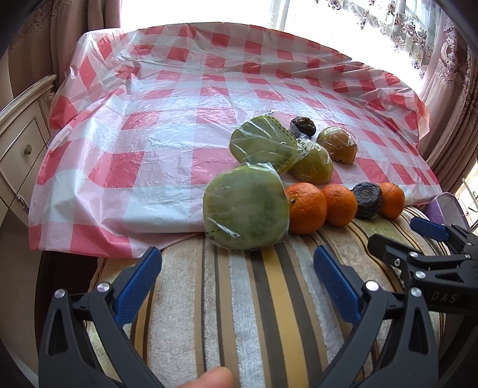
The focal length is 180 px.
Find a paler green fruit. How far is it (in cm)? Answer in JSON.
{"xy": [244, 202], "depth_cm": 12.0}
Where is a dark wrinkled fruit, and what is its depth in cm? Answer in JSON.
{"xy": [304, 126], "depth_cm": 23.0}
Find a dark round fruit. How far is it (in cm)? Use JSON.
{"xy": [367, 193], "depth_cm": 15.6}
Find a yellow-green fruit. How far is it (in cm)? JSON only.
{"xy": [314, 169], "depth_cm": 17.5}
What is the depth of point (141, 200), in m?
0.148
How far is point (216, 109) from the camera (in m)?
0.264
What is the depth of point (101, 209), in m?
0.131
